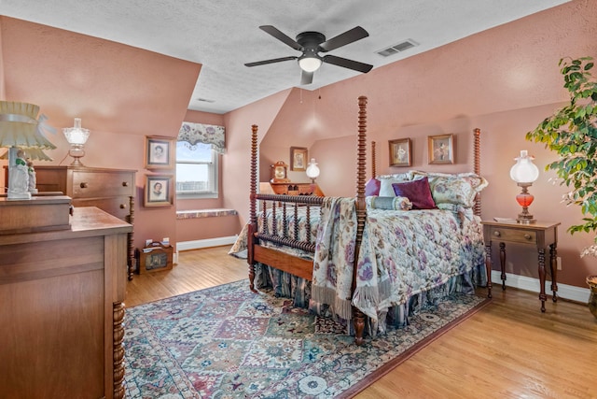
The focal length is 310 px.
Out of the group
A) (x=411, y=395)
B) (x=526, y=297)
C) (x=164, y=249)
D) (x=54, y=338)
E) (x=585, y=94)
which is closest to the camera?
(x=54, y=338)

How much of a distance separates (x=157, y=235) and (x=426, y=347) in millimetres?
3599

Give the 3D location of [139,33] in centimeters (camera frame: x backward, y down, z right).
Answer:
(-284, -154, -147)

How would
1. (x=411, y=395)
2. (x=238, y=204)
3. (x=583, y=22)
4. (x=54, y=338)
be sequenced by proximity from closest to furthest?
1. (x=54, y=338)
2. (x=411, y=395)
3. (x=583, y=22)
4. (x=238, y=204)

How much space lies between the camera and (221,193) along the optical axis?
237 inches

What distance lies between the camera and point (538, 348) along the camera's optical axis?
209cm

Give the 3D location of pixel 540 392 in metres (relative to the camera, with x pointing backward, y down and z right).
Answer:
(-1.65, 1.04, 1.30)

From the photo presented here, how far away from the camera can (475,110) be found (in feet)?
11.5

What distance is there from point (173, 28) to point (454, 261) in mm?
3341

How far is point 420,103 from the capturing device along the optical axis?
3.84 meters

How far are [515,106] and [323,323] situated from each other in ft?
9.64

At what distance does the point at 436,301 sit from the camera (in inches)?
113

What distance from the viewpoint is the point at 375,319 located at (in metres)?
2.07

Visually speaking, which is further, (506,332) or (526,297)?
(526,297)

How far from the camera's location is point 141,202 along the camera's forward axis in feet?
13.6

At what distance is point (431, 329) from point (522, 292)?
148 centimetres

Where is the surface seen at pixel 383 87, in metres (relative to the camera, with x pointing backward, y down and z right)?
(-4.00, -1.46, 1.11)

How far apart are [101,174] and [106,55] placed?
121 cm

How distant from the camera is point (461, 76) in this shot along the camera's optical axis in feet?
10.8

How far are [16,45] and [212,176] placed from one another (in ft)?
11.3

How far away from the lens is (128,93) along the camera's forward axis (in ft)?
11.7

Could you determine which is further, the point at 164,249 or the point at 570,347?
the point at 164,249

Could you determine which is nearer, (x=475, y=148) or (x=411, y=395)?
(x=411, y=395)
